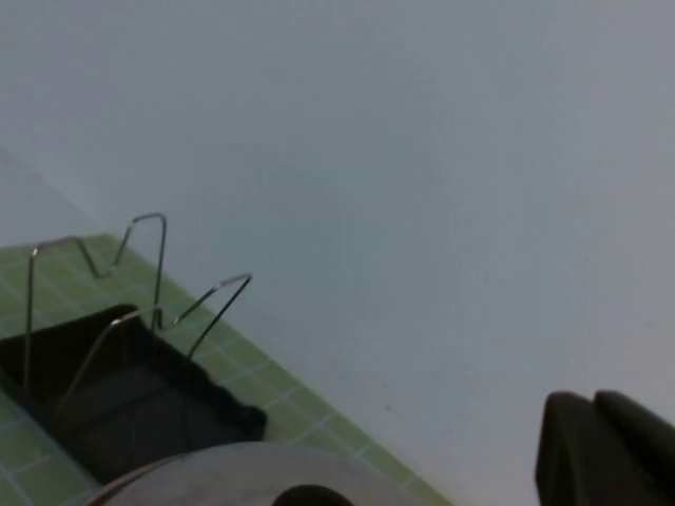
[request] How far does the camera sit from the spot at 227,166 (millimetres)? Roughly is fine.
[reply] 673
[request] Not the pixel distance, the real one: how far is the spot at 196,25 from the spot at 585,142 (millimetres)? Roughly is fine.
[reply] 416
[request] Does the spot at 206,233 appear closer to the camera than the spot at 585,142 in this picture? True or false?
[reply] False.
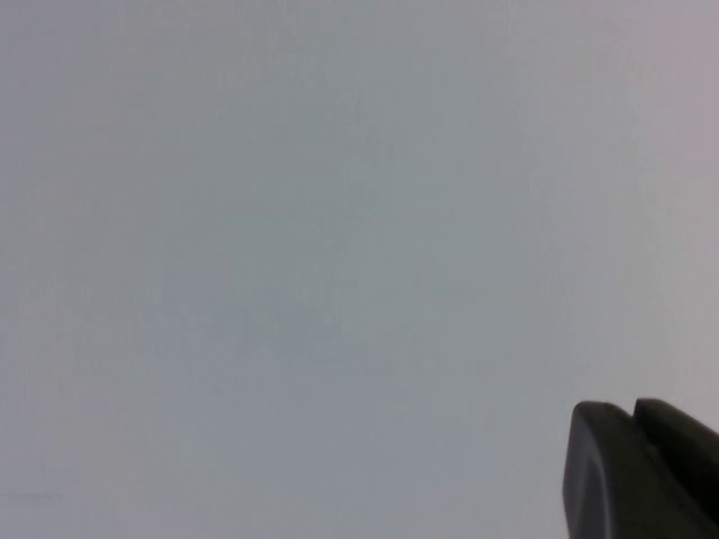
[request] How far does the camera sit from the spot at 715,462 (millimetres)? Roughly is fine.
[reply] 88
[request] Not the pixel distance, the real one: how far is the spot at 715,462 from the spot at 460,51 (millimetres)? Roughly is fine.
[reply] 373
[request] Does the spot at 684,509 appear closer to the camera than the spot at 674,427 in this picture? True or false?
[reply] True.
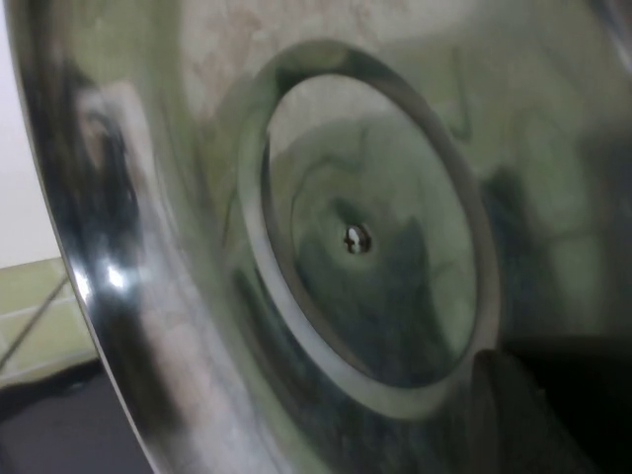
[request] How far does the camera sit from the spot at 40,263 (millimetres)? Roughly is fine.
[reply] 439
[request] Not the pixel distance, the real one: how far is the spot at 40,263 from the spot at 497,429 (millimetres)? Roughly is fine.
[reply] 420
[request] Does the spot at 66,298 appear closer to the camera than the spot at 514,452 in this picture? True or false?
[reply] False.
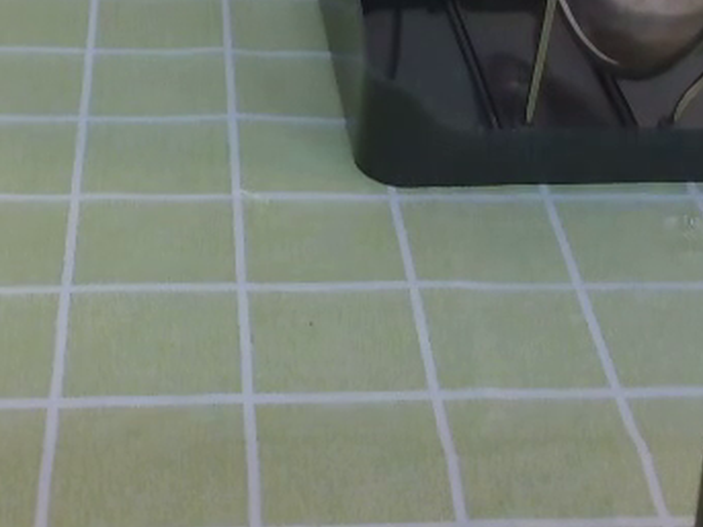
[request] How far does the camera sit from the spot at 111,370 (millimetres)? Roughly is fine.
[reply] 328
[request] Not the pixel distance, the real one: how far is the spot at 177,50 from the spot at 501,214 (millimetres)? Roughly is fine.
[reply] 140
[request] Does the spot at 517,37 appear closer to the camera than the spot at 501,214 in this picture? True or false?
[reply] False.
